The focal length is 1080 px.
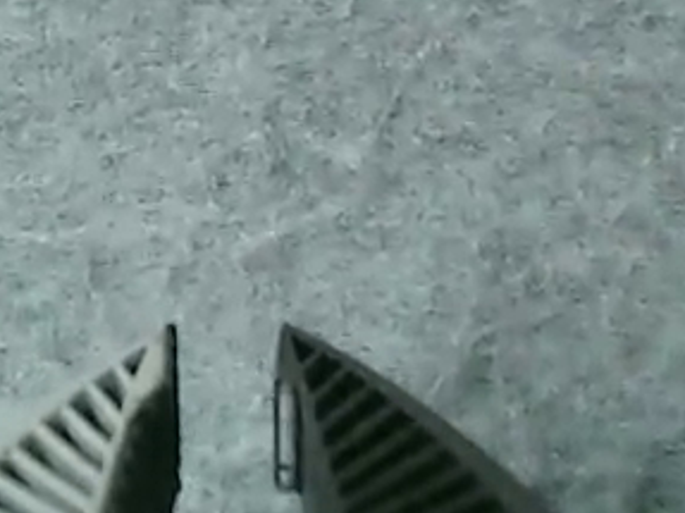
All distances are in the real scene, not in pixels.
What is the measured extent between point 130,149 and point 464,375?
110mm

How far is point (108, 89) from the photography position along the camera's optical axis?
30.0 cm

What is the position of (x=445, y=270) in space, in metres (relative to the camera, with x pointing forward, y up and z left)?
(0.263, -0.003, -0.025)

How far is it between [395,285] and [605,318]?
49 millimetres

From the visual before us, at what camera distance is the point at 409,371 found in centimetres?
24.7

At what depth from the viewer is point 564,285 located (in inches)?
10.22

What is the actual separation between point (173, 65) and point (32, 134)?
0.146ft

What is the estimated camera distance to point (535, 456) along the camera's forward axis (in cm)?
23.3

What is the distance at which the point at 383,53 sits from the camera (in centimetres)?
30.3

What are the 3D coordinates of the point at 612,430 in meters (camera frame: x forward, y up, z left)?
(0.236, -0.037, -0.057)

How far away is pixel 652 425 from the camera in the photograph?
23.6 centimetres

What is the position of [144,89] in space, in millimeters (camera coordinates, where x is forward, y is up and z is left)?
(299, 47, 56)

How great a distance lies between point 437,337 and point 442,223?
0.033 meters

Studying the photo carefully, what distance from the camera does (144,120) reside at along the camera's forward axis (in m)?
0.292

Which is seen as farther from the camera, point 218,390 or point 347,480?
point 218,390

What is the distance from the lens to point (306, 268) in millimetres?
264

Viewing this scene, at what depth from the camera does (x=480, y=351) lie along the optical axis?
24.9 cm

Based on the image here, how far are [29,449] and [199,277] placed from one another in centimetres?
15.9

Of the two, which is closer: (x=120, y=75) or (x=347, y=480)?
(x=347, y=480)

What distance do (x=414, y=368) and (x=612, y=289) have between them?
0.051 metres
